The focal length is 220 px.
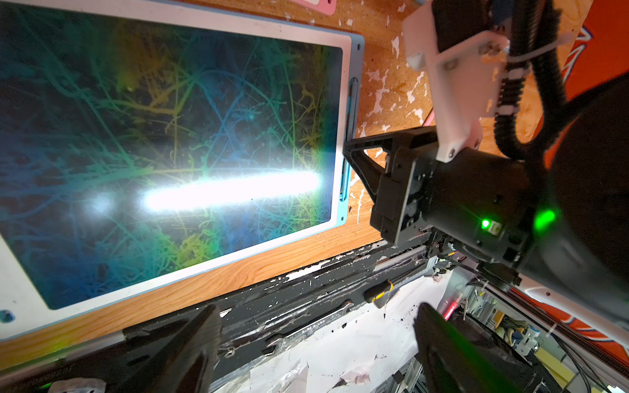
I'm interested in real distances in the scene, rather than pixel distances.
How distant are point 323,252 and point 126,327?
7.85 inches

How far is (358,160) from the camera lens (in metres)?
0.23

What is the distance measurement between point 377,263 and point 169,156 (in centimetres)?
32.4

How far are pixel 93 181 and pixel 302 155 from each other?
5.89 inches

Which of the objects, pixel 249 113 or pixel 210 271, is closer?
pixel 249 113

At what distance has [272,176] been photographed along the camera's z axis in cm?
20.3

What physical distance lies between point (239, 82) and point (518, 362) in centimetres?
90.1

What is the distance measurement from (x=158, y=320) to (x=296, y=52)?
250 millimetres

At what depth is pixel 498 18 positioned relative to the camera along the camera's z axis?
121 mm

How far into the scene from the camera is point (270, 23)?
0.16 metres

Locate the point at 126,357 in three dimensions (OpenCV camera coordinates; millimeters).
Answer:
(-166, 136, 192)

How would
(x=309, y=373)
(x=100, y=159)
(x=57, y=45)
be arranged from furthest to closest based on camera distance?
(x=309, y=373), (x=100, y=159), (x=57, y=45)

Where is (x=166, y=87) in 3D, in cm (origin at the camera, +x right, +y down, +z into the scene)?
(-9.7, -6.2, 14.2)

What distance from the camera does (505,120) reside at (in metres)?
0.13

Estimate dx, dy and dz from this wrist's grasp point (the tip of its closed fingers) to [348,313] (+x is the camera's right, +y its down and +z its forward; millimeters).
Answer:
(53, 145, 277)

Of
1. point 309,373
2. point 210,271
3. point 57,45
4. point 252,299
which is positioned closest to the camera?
point 57,45

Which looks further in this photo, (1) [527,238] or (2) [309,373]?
(2) [309,373]

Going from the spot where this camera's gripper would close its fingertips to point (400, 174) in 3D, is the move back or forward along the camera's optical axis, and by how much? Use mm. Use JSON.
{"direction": "forward", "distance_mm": 49}

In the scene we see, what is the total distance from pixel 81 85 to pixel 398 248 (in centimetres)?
40.6

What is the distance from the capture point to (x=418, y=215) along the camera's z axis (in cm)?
16.2

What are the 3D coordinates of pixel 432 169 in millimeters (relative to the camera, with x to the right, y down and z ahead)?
(81, -14, 154)

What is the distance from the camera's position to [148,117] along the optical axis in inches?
5.60

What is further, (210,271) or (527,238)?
(210,271)

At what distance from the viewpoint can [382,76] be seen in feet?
0.75

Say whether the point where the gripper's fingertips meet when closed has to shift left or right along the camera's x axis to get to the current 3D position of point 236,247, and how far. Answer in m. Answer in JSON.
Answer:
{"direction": "left", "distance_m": 0.078}

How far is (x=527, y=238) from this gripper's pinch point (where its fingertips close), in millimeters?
122

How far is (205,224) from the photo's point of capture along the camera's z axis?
188 millimetres
